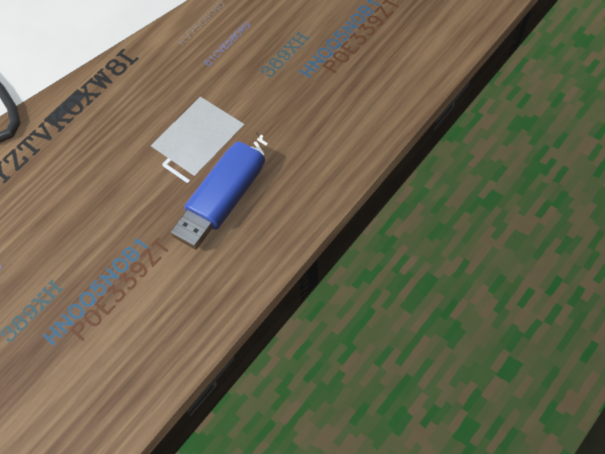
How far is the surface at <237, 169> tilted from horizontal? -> 1°.
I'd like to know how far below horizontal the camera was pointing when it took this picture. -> 62°.
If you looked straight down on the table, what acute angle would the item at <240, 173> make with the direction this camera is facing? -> 35°.
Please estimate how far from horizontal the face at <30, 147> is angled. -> 0°.
